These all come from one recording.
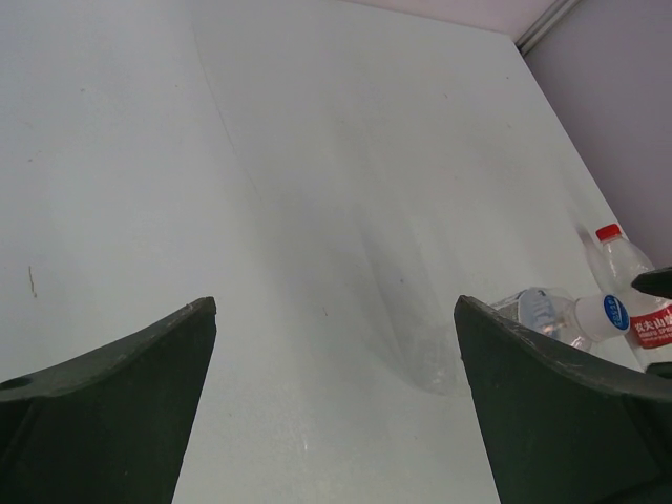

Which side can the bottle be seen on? Right
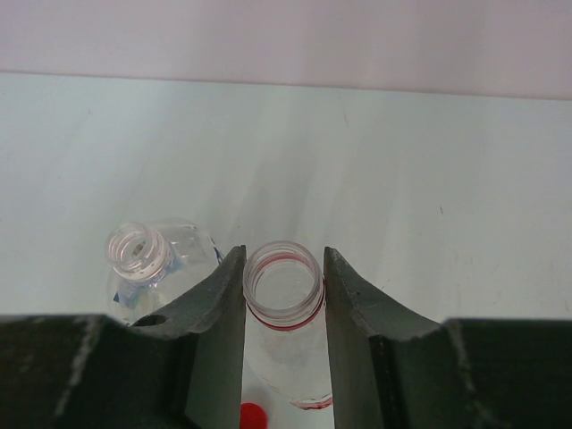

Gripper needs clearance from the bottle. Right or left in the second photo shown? Right
